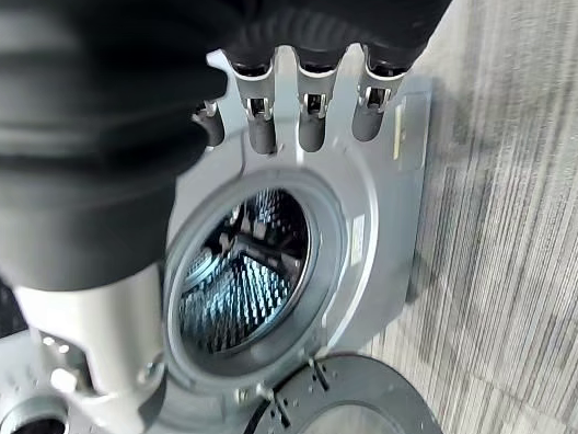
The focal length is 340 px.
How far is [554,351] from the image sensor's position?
1.976ft

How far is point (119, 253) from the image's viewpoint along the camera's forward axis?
0.213 ft

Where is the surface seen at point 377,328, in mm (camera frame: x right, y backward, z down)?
(187, -728, 235)

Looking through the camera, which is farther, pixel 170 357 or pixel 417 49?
pixel 170 357

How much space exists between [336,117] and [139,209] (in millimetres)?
439

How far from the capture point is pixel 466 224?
2.141 feet

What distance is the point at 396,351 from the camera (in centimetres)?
86.8

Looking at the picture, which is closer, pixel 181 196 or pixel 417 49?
pixel 417 49

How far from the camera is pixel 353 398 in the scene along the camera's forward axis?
0.574 metres

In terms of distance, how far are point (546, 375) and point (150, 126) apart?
0.811 meters

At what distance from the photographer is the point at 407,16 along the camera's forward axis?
0.081 metres

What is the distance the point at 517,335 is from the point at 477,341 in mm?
80

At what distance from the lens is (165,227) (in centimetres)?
7.2

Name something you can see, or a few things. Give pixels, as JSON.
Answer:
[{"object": "drum", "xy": [245, 271]}]

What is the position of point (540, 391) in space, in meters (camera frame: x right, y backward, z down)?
(0.472, -0.640, 0.329)

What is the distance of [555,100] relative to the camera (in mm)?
504

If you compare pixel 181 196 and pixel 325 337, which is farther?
pixel 325 337

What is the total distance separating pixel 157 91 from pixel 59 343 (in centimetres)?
5.2
